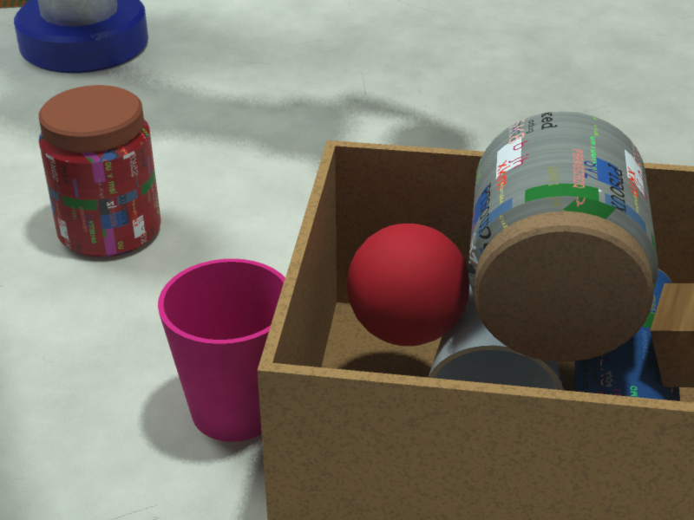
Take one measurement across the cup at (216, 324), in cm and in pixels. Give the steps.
Real size ≈ 9.6 cm
Edges: (200, 430), (226, 259)
Size in the image = √((226 − 200)² + (430 − 259)²) = 173 px
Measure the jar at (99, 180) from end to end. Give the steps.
Real size ≈ 11.5 cm
Edges: (88, 85), (109, 256)
Size in the image = √((109 − 88)² + (256 − 85)²) = 172 px
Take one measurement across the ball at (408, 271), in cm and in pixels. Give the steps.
Real size ≈ 6.5 cm
Edges: (408, 224), (408, 346)
Size in the image = 346 − 224 = 122 px
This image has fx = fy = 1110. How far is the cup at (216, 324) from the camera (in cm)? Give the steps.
Distance = focal length × real size ÷ size in the image = 1110 × 9.6 ÷ 173 = 61.6 cm
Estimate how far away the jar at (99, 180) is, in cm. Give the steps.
Distance = focal length × real size ÷ size in the image = 1110 × 11.5 ÷ 172 = 74.2 cm
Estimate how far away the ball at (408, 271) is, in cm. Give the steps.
Distance = focal length × real size ÷ size in the image = 1110 × 6.5 ÷ 122 = 59.1 cm
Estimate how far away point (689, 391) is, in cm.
64.5
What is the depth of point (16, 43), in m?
1.02
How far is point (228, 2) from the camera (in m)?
1.09
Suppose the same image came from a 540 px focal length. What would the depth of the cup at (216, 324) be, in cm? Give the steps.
Distance = focal length × real size ÷ size in the image = 540 × 9.6 ÷ 173 = 30.0 cm
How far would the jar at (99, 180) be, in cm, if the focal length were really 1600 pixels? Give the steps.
Distance = focal length × real size ÷ size in the image = 1600 × 11.5 ÷ 172 = 107.0 cm
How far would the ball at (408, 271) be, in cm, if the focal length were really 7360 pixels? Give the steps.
Distance = focal length × real size ÷ size in the image = 7360 × 6.5 ÷ 122 = 392.1 cm
